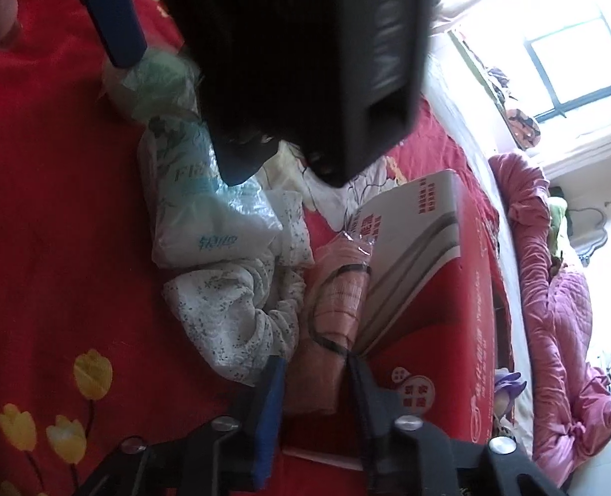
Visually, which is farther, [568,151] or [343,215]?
[568,151]

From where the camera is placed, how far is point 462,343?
0.312 ft

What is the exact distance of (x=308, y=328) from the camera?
0.118 m

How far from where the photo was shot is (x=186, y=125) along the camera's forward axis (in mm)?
109

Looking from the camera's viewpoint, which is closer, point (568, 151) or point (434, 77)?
point (434, 77)

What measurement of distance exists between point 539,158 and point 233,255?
10.799 feet

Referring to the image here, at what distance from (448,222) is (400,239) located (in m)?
0.025

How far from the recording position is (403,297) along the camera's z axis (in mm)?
121

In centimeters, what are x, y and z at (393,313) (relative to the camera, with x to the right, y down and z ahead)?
(3.5, 2.6, 11.9)

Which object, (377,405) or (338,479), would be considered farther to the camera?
(338,479)

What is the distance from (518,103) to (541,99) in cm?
73.8

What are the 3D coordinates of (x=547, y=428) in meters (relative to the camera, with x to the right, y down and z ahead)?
(0.580, 0.413, 0.470)

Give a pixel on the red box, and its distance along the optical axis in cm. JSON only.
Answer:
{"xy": [433, 293], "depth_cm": 11.2}

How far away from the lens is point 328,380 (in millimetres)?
100

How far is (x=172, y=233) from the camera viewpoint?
0.098m

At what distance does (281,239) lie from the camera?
0.138 m

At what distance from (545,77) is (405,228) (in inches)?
153.11

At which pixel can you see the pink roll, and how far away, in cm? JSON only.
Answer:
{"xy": [333, 313], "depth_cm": 11.6}

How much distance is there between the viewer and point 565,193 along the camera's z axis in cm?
243.4
